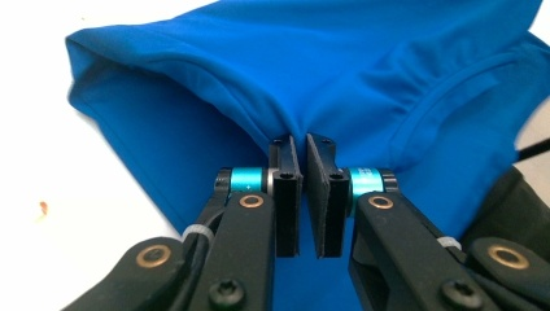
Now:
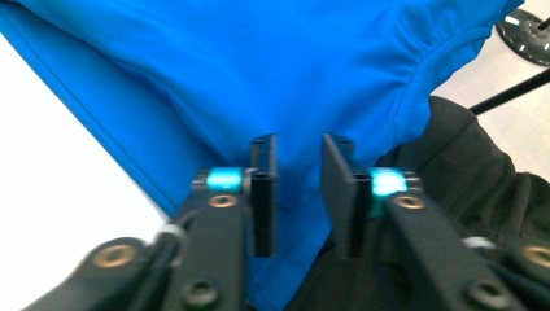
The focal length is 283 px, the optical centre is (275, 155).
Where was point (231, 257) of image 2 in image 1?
on the gripper
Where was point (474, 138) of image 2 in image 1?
[522, 198]
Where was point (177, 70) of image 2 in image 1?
hidden
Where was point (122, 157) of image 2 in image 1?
hidden
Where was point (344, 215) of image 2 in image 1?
on the gripper
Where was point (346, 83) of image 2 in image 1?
[413, 186]
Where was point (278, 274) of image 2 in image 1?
out of view
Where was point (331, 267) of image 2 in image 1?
out of view
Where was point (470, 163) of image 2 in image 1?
[519, 229]
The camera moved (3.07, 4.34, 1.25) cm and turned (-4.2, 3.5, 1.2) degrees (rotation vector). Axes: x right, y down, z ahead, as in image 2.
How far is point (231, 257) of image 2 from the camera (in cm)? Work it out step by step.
Match in image 1: it moves with the camera, so can't triangulate
Depth by eye ≈ 5.4 cm
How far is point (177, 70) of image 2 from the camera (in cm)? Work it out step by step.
Match in image 1: hidden, so can't triangulate
Depth by eye ≈ 13.3 cm
